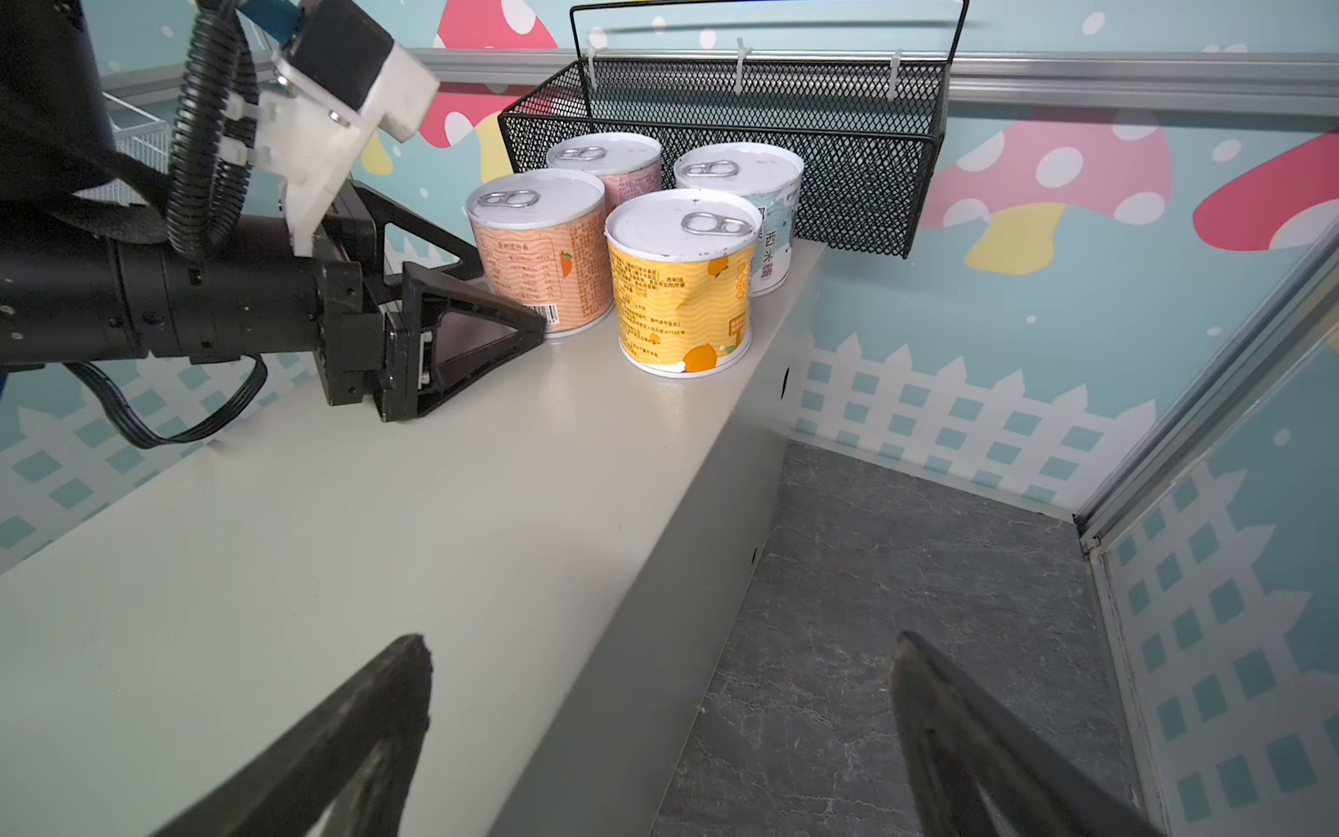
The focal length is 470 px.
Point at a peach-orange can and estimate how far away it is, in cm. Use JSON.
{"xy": [537, 213], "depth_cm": 24.0}
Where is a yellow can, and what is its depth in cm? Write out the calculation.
Location: (681, 234)
Edge pixels: (683, 189), (683, 377)
Span in the image = 377 − 189 = 188 px
True span ≈ 9.5 cm
Distance from the camera = focal length × true span / span in the image = 470 × 9.5 / 188 = 23.8 cm
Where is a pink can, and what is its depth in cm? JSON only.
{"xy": [616, 155], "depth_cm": 30.0}
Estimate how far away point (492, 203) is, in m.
0.253
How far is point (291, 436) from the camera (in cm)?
21.9
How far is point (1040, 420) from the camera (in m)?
0.555
